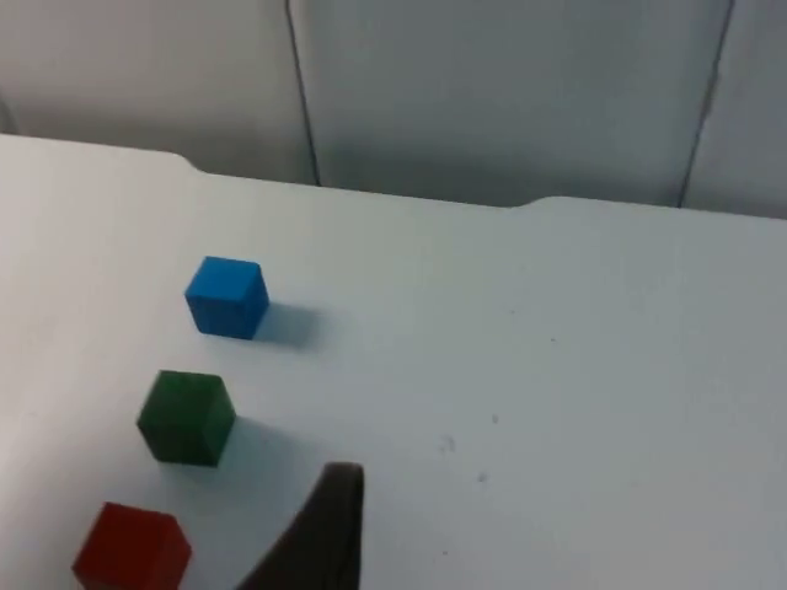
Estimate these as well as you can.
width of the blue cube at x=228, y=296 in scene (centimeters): 7.1
